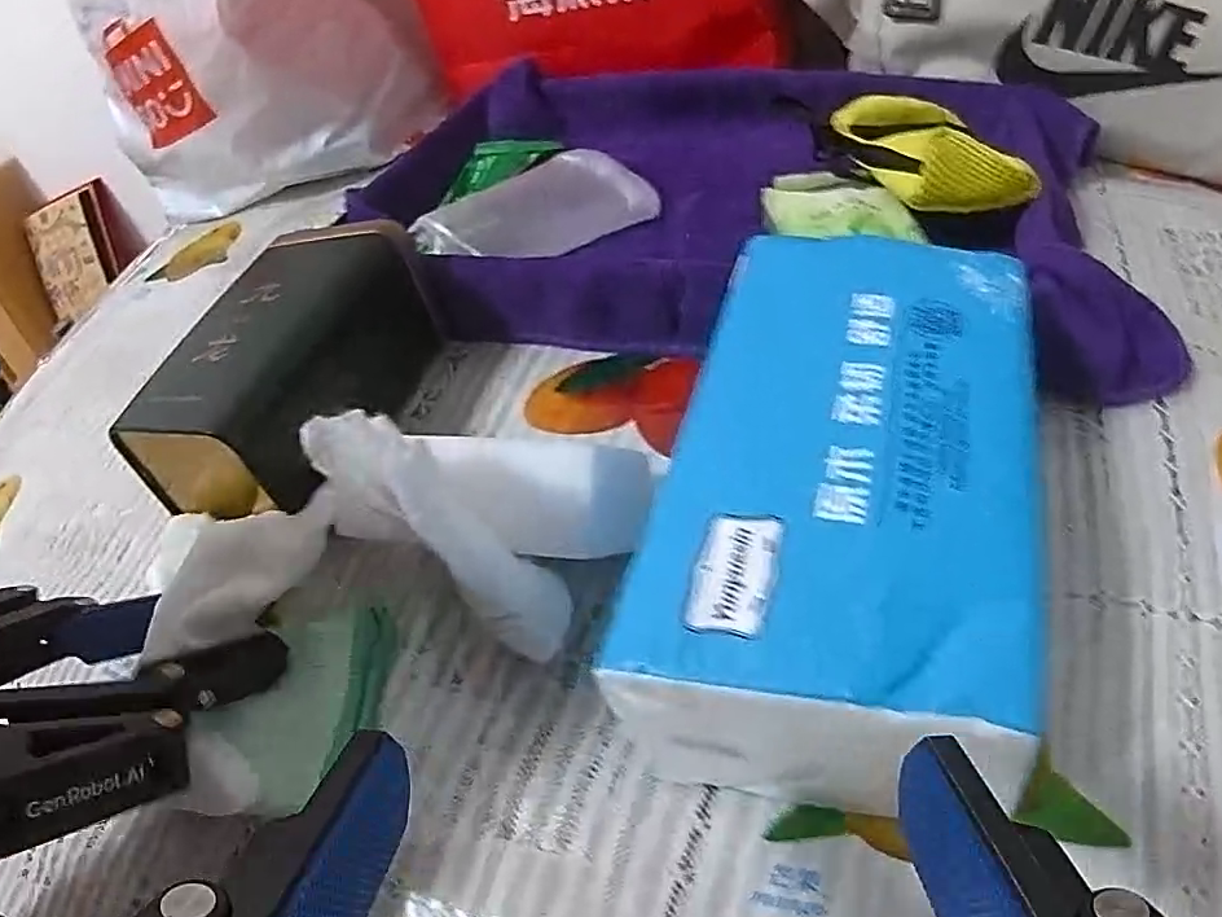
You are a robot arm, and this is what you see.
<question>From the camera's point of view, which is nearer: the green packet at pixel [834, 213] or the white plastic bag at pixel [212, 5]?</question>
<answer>The green packet.</answer>
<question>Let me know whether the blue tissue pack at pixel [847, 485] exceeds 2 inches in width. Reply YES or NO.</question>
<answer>YES.</answer>
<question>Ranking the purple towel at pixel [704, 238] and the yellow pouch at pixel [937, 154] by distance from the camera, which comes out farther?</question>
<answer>The purple towel.</answer>
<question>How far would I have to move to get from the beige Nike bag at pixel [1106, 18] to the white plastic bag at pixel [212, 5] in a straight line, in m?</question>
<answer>About 0.500 metres.</answer>
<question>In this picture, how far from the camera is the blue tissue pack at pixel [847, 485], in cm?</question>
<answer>About 16.4 centimetres.</answer>
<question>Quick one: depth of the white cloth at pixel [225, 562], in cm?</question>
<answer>About 21.7 centimetres.</answer>
